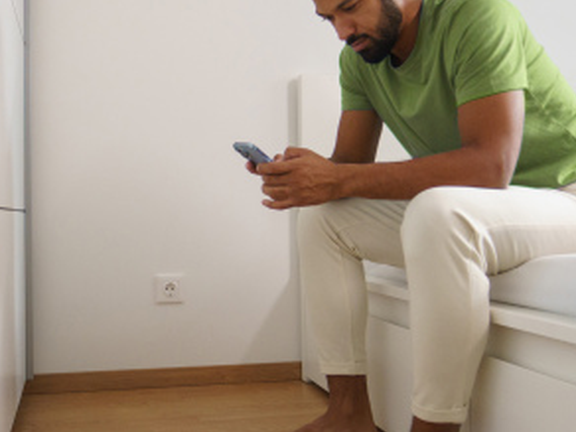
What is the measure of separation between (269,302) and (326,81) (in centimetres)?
70

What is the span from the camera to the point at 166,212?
2.16 m

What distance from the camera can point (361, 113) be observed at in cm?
175

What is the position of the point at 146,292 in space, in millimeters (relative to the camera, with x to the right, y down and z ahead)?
(-422, 229, 2138)

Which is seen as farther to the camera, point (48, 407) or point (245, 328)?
point (245, 328)

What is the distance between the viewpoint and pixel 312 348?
2162mm

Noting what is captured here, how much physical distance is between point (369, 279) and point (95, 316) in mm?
843

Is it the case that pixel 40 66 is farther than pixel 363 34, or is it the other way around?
pixel 40 66

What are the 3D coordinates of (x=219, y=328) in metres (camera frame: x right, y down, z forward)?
(-0.21, 0.34, 2.20)

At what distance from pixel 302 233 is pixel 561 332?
0.67m

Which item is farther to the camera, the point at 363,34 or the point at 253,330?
the point at 253,330

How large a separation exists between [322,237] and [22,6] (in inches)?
42.1

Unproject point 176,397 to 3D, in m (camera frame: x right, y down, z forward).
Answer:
(-0.31, 0.50, 2.01)

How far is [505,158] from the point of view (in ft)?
4.40

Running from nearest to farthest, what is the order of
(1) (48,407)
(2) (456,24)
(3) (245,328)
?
(2) (456,24)
(1) (48,407)
(3) (245,328)

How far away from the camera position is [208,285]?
7.19ft

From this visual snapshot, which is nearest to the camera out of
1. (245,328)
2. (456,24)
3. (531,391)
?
(531,391)

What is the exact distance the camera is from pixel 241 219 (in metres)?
2.23

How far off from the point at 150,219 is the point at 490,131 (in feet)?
3.67

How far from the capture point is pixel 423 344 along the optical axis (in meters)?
1.24

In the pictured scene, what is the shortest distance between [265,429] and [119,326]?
2.08 feet

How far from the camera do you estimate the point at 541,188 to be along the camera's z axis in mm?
1519

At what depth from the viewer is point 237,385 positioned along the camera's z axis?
218 cm
